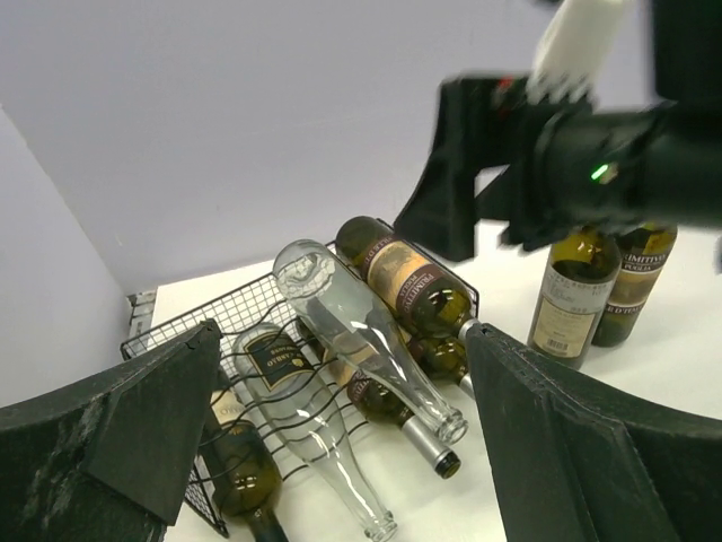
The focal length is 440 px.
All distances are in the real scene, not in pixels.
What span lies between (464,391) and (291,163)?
1.460ft

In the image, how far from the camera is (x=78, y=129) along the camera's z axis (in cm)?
62.0

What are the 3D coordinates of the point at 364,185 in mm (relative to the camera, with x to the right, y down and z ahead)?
(2, -160, 780)

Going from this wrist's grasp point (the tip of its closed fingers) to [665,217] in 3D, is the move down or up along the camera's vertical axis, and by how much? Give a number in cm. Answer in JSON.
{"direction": "up", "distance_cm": 4.5}

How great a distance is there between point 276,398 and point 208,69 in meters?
0.454

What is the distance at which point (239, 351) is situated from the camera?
1.864 feet

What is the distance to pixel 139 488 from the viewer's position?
0.312 feet

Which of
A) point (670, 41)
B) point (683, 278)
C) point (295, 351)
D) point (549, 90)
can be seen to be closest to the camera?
point (670, 41)

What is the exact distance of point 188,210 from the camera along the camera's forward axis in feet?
2.420

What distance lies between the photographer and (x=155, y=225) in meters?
0.741

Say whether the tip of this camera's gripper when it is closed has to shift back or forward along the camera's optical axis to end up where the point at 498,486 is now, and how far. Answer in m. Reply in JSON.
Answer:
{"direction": "back", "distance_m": 0.030}

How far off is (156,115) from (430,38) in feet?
1.358

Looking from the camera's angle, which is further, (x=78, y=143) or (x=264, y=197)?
(x=264, y=197)

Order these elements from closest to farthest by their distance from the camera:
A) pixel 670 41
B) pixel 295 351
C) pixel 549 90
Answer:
pixel 670 41 → pixel 549 90 → pixel 295 351

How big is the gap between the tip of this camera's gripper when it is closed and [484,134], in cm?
14.7

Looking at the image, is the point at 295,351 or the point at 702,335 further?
the point at 702,335

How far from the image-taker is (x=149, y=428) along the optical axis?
100 millimetres

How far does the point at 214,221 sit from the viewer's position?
0.762m

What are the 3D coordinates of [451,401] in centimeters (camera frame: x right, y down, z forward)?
(11.4, 16.2, 57.3)

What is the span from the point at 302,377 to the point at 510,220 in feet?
1.155

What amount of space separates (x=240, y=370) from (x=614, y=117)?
48.8 cm

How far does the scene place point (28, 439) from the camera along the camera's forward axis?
2.51 inches

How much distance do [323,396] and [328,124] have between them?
418 millimetres

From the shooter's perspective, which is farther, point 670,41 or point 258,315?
point 258,315

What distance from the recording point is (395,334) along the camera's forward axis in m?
0.462

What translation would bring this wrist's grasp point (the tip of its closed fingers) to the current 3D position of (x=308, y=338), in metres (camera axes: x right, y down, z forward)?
(-0.070, 0.066, 0.457)

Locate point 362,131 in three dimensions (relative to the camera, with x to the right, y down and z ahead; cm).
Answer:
(-0.2, -23.4, 71.4)
